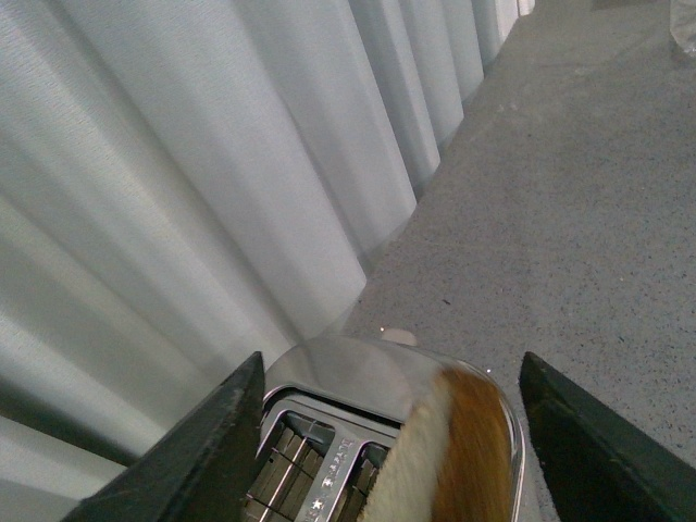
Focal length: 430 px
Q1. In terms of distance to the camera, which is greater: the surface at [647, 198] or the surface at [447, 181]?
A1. The surface at [447, 181]

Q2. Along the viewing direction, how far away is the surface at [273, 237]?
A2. About 438 mm

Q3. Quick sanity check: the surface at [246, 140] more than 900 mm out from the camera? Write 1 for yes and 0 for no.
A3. 0

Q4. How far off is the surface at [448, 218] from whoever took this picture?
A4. About 576 mm

